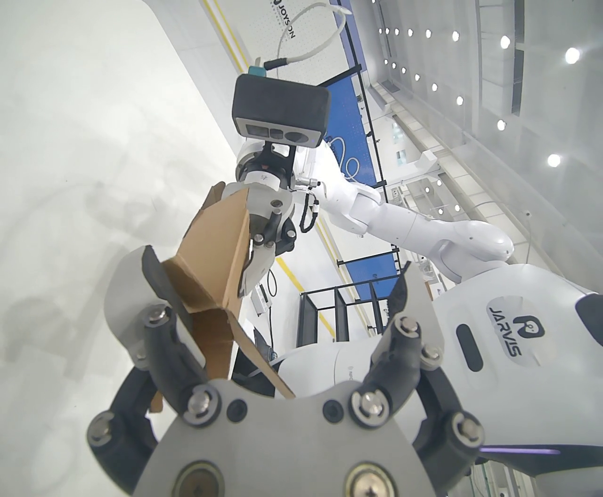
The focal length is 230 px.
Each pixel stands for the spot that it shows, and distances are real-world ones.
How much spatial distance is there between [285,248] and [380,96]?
688.7 cm

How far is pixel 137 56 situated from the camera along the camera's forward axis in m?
0.370

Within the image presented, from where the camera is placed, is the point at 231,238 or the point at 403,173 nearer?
the point at 231,238

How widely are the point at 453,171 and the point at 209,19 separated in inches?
195.76

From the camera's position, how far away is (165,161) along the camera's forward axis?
389mm

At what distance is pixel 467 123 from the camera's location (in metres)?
4.118

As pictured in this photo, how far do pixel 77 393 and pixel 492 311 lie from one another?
52.1 cm

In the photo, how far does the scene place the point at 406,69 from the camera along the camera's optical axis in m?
5.029

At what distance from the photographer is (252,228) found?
21.1 cm

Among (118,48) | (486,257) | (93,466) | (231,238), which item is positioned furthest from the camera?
(486,257)

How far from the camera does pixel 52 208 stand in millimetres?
224

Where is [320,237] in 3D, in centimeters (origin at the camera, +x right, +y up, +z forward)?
(53.0, 24.9, 369.8)

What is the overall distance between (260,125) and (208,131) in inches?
18.08

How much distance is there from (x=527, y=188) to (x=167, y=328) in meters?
5.204

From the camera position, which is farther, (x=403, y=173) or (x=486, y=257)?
(x=403, y=173)

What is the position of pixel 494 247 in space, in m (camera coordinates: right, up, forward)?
(0.378, 0.010, 0.393)

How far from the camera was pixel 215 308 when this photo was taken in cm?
12.1

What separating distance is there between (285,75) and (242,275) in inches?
121.85

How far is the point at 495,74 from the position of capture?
3138 millimetres

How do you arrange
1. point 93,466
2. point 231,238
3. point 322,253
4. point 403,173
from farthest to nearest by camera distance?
point 403,173, point 322,253, point 93,466, point 231,238

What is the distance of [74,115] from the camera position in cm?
25.9

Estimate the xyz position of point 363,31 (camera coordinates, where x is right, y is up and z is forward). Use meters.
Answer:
(1.713, 4.991, 4.763)

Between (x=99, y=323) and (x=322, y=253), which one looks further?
(x=322, y=253)
